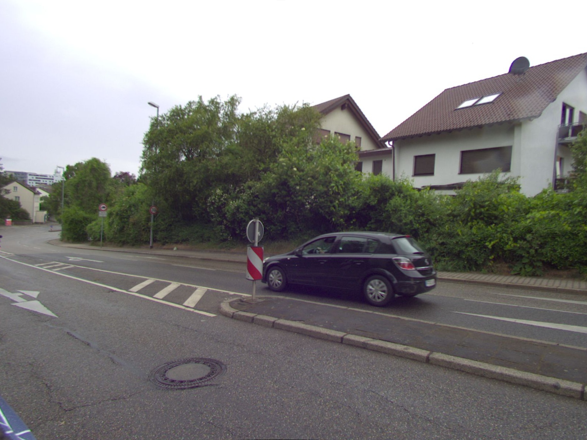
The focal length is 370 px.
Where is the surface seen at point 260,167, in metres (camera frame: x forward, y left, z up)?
(20.62, 1.87, 2.86)

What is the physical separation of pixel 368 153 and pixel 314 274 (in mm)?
23581

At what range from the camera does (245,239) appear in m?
21.7

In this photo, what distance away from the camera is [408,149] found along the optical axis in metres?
25.5

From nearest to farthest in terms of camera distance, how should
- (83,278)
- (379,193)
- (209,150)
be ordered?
(83,278)
(379,193)
(209,150)

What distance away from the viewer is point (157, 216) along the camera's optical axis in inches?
1040

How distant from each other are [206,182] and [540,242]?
56.3 ft

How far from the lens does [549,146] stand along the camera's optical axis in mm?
20968

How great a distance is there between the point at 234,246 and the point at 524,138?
53.9ft

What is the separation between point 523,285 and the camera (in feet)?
33.7

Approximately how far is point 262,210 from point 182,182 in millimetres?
6188

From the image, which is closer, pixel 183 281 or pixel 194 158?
pixel 183 281

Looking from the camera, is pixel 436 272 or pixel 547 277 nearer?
pixel 436 272

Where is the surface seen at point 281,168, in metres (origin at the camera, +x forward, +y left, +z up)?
(16.62, 0.54, 2.26)

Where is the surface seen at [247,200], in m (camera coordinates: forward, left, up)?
(19.12, 2.46, 1.01)

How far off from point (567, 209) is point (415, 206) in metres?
4.80

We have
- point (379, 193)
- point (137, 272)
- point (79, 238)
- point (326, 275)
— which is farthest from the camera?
point (79, 238)

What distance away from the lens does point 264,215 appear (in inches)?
753

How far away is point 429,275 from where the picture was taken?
21.2 feet

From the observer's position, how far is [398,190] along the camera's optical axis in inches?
621

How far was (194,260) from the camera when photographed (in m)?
18.6

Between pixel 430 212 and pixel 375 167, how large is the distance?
16.2 metres

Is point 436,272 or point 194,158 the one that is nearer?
point 436,272
